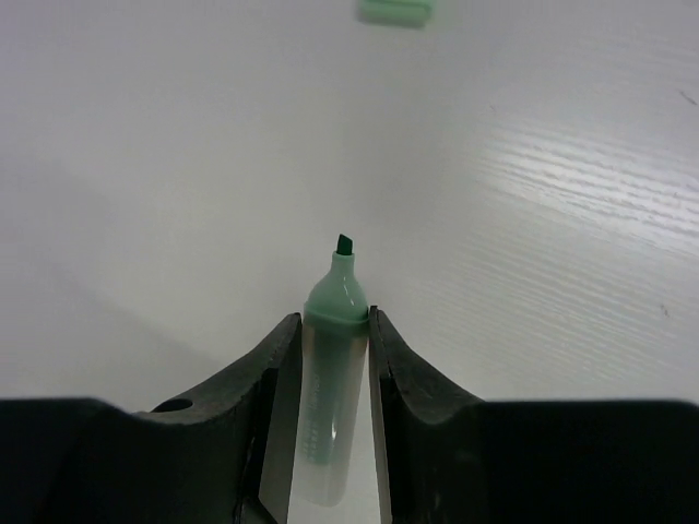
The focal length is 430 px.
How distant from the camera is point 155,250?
293 mm

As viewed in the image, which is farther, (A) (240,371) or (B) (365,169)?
(B) (365,169)

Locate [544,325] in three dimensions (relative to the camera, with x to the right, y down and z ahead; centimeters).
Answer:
(10.5, 3.3, 23.4)

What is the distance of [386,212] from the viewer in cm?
25.2

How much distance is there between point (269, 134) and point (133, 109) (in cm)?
10.3

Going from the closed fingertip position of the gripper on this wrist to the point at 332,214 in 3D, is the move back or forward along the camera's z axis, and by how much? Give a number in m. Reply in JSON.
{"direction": "forward", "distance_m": 0.111}

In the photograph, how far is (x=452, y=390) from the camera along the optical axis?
8.3cm

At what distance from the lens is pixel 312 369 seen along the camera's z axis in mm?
150

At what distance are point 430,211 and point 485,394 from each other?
0.109 m

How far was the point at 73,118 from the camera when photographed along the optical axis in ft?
0.995

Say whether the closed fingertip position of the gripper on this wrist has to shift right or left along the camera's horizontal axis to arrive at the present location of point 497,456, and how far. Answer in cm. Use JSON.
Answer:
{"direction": "right", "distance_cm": 1.6}

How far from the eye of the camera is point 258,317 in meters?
0.276

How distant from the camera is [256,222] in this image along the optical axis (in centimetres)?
27.3

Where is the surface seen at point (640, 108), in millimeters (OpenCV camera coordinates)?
(147, -79, 216)

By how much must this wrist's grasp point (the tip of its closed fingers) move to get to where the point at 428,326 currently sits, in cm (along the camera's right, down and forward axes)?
(5.0, 1.7, 10.1)

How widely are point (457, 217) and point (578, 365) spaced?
10.3 cm

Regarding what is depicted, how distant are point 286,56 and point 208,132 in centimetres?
6.9

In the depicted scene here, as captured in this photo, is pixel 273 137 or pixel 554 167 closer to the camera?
pixel 554 167

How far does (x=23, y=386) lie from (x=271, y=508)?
1.126 feet

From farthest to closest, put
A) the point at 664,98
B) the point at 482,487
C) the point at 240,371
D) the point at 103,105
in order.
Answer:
the point at 103,105, the point at 664,98, the point at 240,371, the point at 482,487

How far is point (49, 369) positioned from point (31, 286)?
0.064m

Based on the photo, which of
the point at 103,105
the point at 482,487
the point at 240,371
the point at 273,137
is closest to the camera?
the point at 482,487

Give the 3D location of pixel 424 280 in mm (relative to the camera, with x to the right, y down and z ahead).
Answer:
(42, 9, 249)

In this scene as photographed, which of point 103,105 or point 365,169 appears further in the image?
point 103,105

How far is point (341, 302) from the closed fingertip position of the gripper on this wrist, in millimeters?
9

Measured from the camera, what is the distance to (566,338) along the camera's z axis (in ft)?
0.760

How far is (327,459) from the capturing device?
0.533ft
